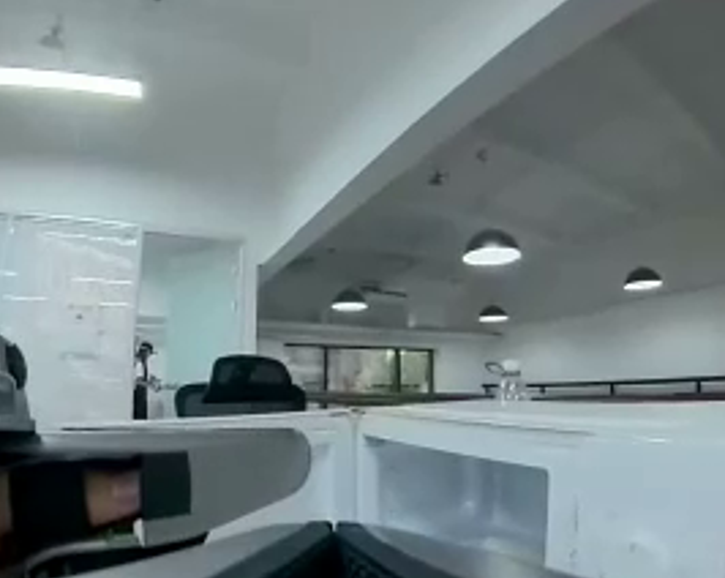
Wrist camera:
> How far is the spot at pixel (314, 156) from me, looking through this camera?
9 feet
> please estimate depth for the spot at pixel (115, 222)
10 feet
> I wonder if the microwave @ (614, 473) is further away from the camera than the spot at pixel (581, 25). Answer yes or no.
No
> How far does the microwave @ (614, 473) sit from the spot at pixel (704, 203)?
19 feet
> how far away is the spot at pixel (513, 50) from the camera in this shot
4 feet
